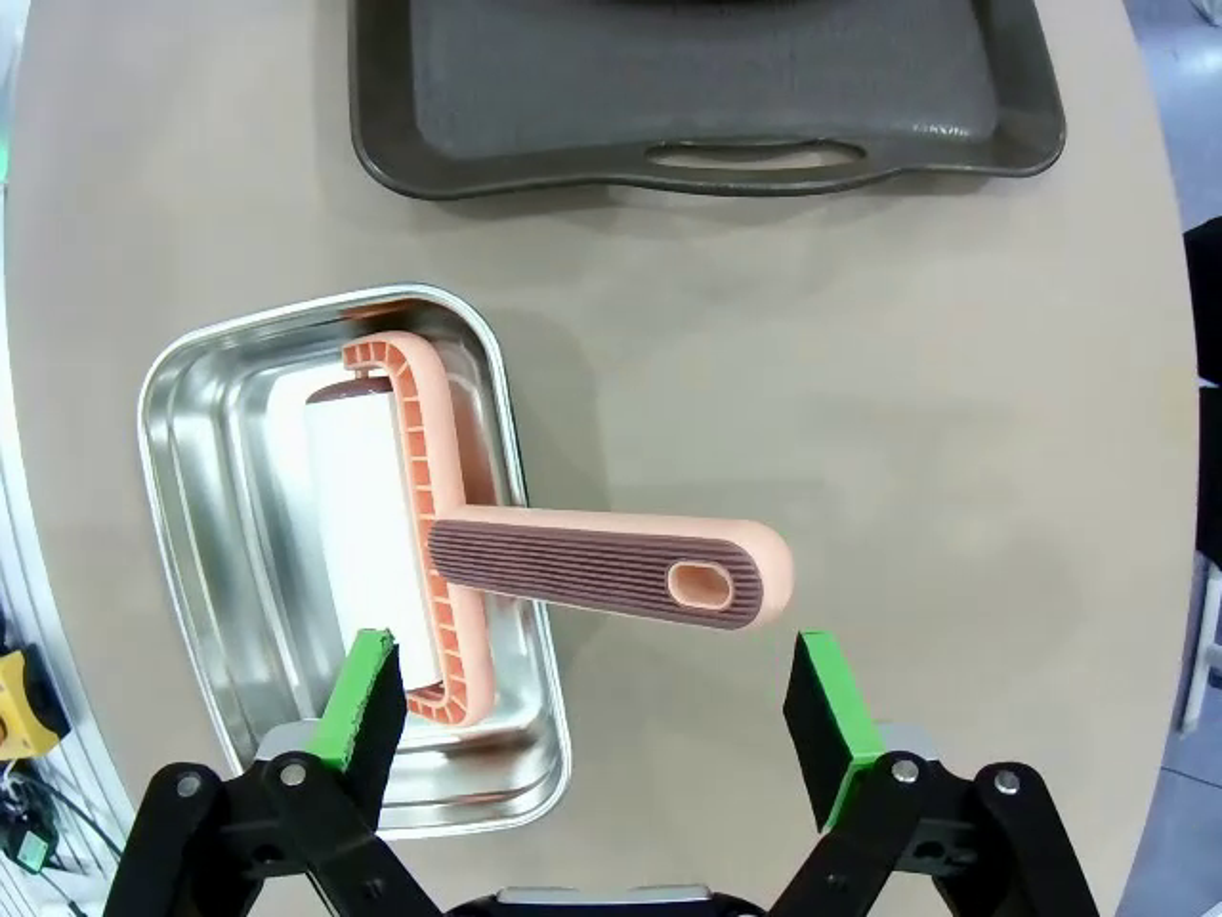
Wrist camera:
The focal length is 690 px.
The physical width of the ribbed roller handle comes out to 2.4cm.
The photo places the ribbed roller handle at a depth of 16.2cm.
